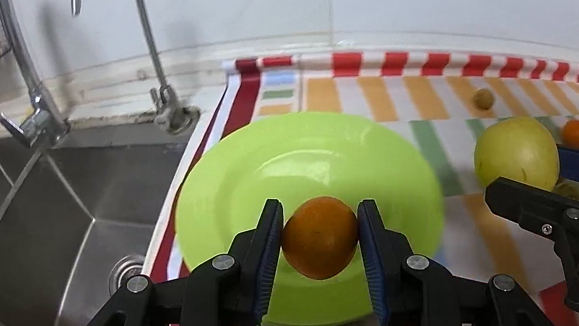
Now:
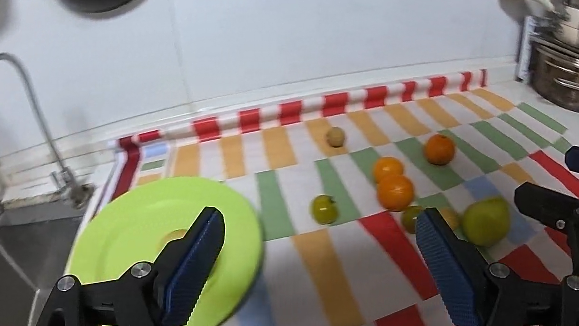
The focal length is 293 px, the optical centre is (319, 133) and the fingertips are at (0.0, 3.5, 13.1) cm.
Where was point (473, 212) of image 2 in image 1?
out of view
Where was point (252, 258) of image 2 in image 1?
[434, 213]
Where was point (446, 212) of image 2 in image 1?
out of view
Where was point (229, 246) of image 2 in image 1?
[405, 199]
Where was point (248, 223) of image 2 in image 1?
[422, 173]
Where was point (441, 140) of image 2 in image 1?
out of view
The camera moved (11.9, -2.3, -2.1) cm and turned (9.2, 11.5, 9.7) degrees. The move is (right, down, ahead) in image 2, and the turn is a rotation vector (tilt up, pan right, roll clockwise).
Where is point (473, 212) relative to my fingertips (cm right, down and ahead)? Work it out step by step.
Match in image 1: out of view, so can't triangulate
Depth by eye ≈ 23.6 cm
Right of the camera ≈ 14.2 cm
Down from the camera ≈ 7.3 cm
Offset = (right, down, depth) - fingertips = (14.2, 7.3, 23.6) - (0.0, 3.5, 13.1) = (14.2, 3.8, 10.5) cm
Between the fingers? no
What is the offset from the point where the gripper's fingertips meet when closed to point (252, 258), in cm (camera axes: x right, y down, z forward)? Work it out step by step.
Match in image 1: (434, 213)
Lens distortion: too large to triangulate
Depth by eye ≈ 23.5 cm
Right of the camera ≈ -5.9 cm
Down from the camera ≈ 10.9 cm
Offset = (right, down, depth) - fingertips = (-5.9, 10.9, 23.5) - (0.0, 3.5, 13.1) = (-5.9, 7.4, 10.4) cm
Between the fingers? no
